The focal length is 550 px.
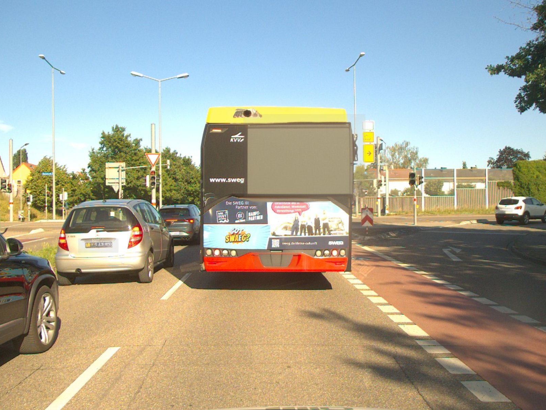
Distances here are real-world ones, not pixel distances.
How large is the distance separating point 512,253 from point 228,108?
38.4ft

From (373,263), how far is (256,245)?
560cm

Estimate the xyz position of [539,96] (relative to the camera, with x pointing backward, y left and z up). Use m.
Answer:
(-14.53, -7.07, 2.74)

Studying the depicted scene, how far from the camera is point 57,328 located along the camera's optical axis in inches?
241

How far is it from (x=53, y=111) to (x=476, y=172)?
47.2m

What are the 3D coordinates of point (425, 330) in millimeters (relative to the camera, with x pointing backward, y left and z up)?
(-6647, -1839, -1446)

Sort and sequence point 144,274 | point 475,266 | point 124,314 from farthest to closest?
point 475,266 → point 144,274 → point 124,314

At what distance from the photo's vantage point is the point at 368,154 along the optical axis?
3075 cm

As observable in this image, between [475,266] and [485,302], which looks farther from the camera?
[475,266]

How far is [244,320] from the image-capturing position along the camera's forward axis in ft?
29.6

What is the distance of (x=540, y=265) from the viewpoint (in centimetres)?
1385

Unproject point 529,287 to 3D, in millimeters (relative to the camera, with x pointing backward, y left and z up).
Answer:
(-10224, -4787, -1465)

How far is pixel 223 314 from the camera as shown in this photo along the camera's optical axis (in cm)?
759

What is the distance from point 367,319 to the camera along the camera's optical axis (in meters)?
7.30

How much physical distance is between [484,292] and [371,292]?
1971 millimetres

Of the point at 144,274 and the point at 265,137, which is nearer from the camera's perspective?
the point at 265,137

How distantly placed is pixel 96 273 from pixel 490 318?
696 cm

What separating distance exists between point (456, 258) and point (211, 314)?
9.80m

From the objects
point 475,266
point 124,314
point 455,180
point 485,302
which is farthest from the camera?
point 455,180

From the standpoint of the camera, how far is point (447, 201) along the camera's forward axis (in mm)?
65084

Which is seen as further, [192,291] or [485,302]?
[192,291]

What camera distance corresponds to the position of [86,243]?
10352mm

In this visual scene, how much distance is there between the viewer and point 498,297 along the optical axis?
9.10 m
